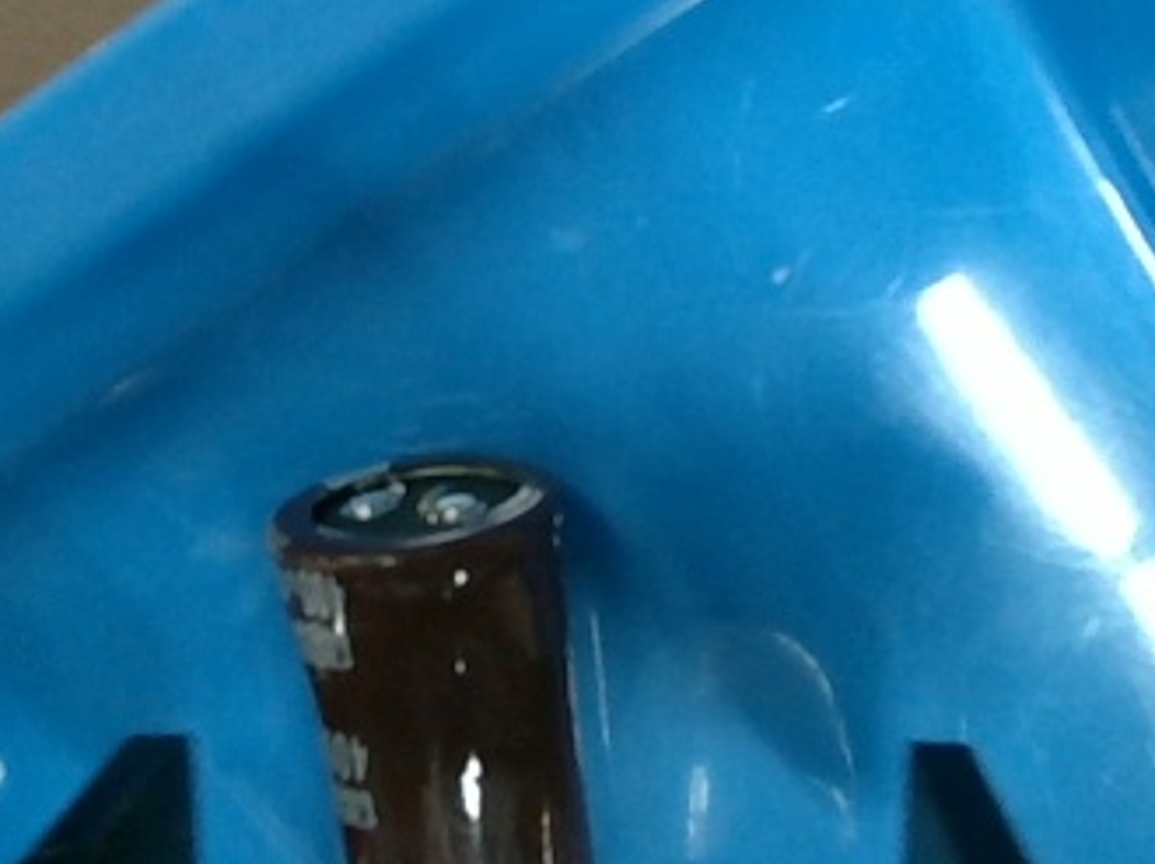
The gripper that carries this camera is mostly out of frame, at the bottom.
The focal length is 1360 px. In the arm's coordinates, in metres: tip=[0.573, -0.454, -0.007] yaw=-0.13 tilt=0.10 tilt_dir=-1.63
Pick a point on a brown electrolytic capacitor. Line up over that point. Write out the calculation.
Brown electrolytic capacitor: at (446, 774)
Going straight down, the gripper lands at: (549, 828)
Error right in the picture ~ -0.008 m
Error up in the picture ~ 0.024 m
Picture right, in the arm's axes = (cos(yaw), sin(yaw)) = (cos(-0.13), sin(-0.13)) = (0.992, -0.130)
Picture up, in the arm's axes = (-sin(yaw), cos(yaw)) = (0.130, 0.992)
Move = error right * picture right + error up * picture up = -0.008 * (0.992, -0.130) + 0.024 * (0.130, 0.992) = (-0.005, 0.025) m
Goal = tip + move = (0.573, -0.454) + (-0.005, 0.025) = (0.568, -0.429) m
Distance to move = sqrt((-0.005)**2 + 0.025**2) = 0.025 m
Lined up already (within 0.02 m)? 0.025 >= 0.02, so no
